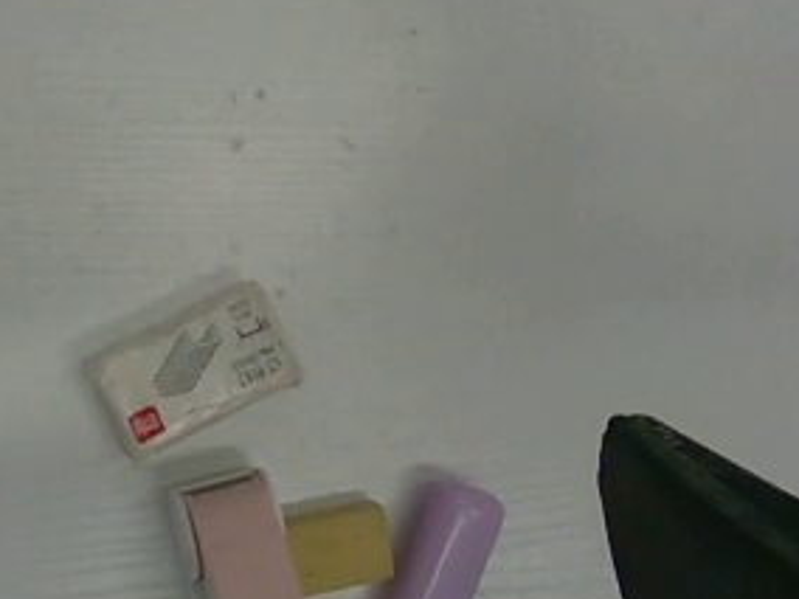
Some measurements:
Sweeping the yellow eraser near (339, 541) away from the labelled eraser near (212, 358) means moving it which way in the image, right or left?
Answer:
right
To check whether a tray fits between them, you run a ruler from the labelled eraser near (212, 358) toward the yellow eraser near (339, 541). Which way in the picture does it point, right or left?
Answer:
right
